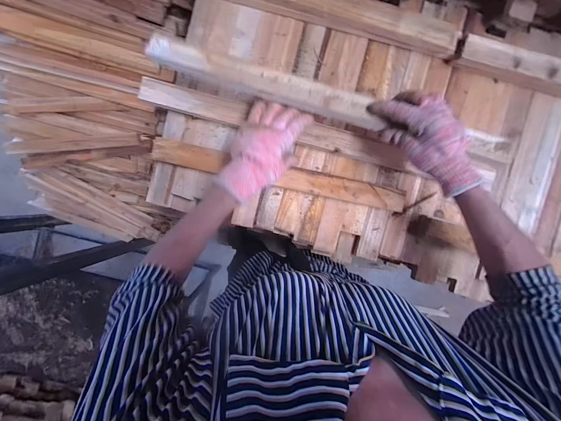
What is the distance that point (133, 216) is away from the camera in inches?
44.08

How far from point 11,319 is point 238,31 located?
5.144 feet

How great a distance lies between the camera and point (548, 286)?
0.32m

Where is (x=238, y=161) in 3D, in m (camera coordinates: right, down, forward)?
(-0.063, -0.074, 0.385)

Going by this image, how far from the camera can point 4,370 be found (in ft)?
4.01

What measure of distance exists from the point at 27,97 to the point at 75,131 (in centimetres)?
15.5

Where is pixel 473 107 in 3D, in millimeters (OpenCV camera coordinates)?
(371, -199, 494)

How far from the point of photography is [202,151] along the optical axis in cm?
47.9

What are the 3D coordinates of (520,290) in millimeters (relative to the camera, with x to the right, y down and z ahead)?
(312, 104, 333)

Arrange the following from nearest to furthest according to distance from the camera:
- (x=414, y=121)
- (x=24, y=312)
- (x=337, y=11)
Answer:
(x=414, y=121), (x=337, y=11), (x=24, y=312)

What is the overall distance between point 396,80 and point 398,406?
51.5 centimetres

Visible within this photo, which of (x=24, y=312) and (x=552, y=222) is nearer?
(x=552, y=222)

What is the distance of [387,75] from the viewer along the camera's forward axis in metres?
0.49

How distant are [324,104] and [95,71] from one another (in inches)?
32.42

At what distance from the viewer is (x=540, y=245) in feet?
1.64

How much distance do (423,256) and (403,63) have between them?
37.4cm

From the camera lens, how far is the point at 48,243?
6.081 ft

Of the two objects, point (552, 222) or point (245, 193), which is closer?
point (245, 193)

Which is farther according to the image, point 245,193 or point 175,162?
point 175,162

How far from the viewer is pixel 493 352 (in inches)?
11.38

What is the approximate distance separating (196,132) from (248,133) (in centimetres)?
15.6

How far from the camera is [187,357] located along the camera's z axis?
218 mm

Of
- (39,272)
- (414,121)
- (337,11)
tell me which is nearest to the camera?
(414,121)
